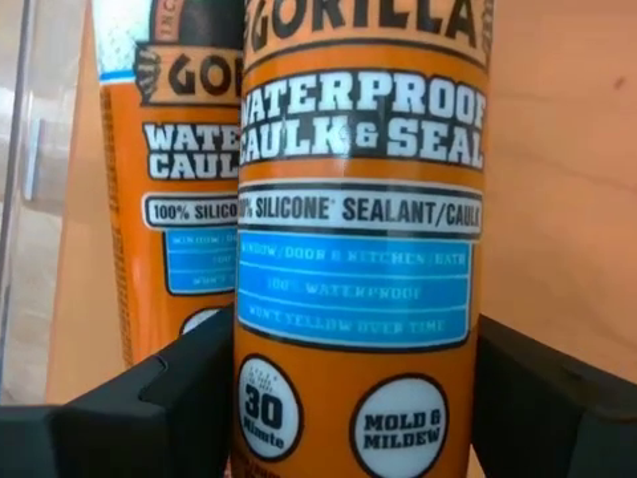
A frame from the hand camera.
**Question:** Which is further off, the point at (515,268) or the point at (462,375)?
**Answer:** The point at (515,268).

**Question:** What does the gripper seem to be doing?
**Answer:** It seems to be gripping an orange tube of caulk, either to pick it up or to put it down.

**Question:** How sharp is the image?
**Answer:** The image is a little soft, but the larger printed words are still easy to read.

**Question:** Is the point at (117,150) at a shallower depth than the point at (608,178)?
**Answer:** Yes.

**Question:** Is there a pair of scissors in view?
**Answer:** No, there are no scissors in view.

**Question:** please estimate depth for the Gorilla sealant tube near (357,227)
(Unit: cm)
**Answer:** Approximately 6.8cm.

